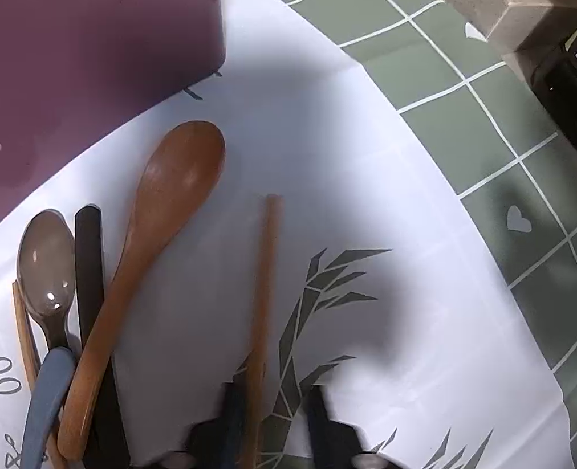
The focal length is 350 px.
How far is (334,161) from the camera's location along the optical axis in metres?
0.144

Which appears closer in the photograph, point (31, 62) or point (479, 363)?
point (31, 62)

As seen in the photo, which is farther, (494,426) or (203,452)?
(494,426)

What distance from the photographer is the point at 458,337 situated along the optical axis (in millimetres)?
128

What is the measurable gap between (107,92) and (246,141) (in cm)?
6.2

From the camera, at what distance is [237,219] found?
13.5 cm

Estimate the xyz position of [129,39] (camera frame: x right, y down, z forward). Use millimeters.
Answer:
(-56, -76, 106)

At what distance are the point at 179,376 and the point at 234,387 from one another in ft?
0.079

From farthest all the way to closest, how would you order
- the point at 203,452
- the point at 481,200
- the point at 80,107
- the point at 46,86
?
the point at 481,200 → the point at 80,107 → the point at 46,86 → the point at 203,452

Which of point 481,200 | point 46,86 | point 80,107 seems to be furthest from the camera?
point 481,200

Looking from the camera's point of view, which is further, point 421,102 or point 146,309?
point 421,102

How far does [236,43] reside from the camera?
0.161 metres

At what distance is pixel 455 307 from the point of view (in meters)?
0.131

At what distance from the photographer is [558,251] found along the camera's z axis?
0.453 feet

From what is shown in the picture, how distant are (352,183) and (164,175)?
0.243ft

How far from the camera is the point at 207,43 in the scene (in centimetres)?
13.5

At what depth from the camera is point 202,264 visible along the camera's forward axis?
0.130 metres

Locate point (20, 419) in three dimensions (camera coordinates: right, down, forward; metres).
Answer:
(-0.120, 0.075, 0.105)

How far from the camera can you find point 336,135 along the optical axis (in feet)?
0.484

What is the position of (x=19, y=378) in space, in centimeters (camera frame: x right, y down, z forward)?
(-11.9, 5.7, 11.0)

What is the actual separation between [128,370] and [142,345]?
1.2 centimetres

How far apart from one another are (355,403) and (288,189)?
8.7 centimetres

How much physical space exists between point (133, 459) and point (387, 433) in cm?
10.2
